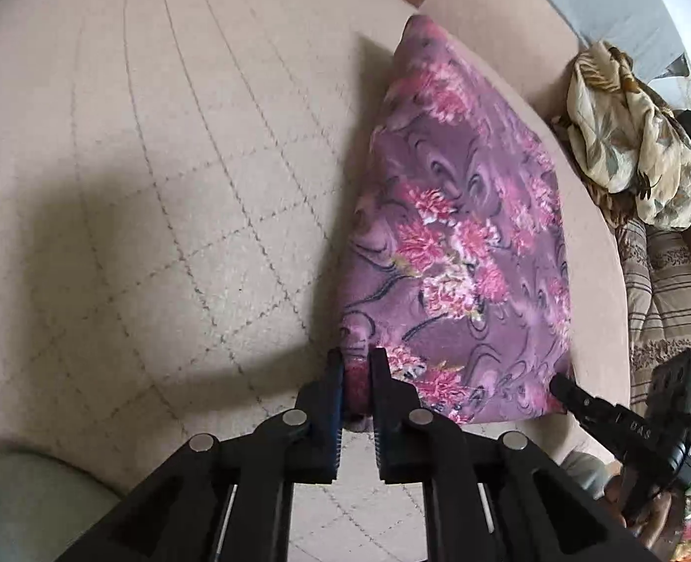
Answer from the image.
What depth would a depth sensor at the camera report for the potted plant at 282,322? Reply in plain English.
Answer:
No potted plant in view, so I can't say.
Give a pixel on a purple cloth, and its distance along the optical axis in m.
Answer:
458,251, 0.149 m
